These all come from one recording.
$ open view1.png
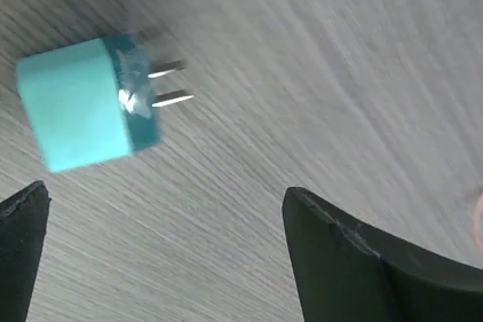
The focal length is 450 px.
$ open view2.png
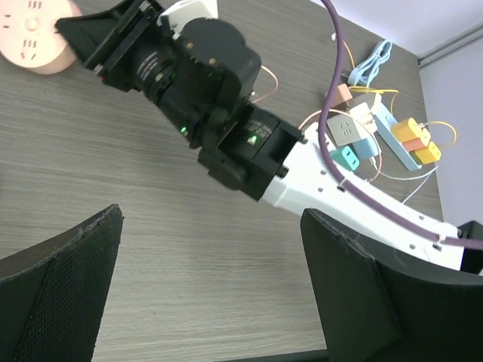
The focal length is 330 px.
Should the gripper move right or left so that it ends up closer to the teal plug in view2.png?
Right.
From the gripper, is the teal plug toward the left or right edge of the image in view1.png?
Left.
